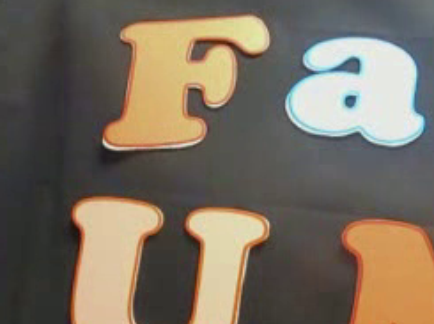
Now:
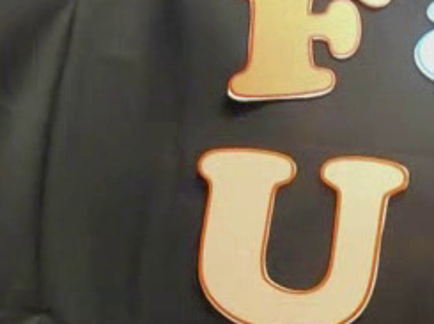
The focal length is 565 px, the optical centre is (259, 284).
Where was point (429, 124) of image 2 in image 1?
[295, 174]
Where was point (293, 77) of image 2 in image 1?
[165, 126]
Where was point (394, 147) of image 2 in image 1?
[259, 198]
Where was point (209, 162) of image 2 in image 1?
[82, 210]
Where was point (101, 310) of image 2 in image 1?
out of view
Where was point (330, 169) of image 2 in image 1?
[195, 219]
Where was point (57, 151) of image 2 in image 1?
out of view
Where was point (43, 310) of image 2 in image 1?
out of view
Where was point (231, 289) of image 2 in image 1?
out of view
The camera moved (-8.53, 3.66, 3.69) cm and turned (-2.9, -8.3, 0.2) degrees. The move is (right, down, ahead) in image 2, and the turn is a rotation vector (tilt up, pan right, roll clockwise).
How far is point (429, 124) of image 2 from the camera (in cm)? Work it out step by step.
Match in image 1: (295, 174)
Lens distortion: too large to triangulate
Depth by eye ≈ 84.1 cm
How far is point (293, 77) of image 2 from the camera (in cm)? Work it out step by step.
Match in image 1: (165, 126)
Lens distortion: too large to triangulate
Depth by eye ≈ 92.0 cm
